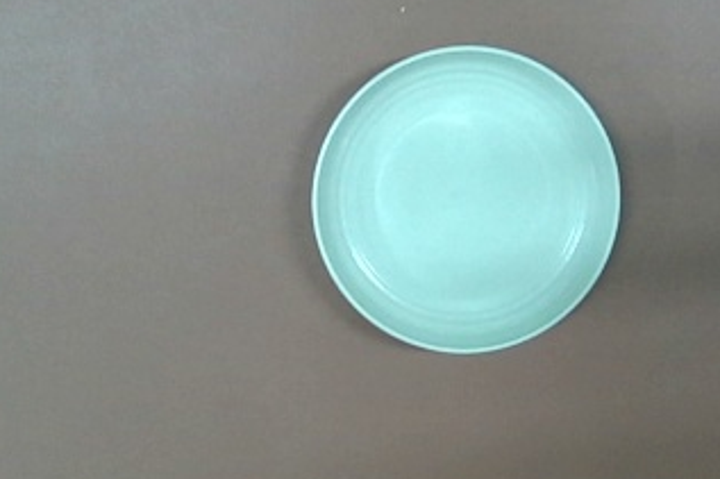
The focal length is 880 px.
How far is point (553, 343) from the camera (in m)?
0.557
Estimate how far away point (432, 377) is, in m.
0.560
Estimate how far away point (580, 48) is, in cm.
53.0
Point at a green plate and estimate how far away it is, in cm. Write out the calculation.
Pixel: (466, 185)
Endpoints: (466, 46), (466, 353)
Size in pixels = 353 - 46 = 307 px
Physical size ≈ 18.5 cm
Depth = focal length × physical size / size in pixels = 880 × 18.5 / 307 = 53.0 cm
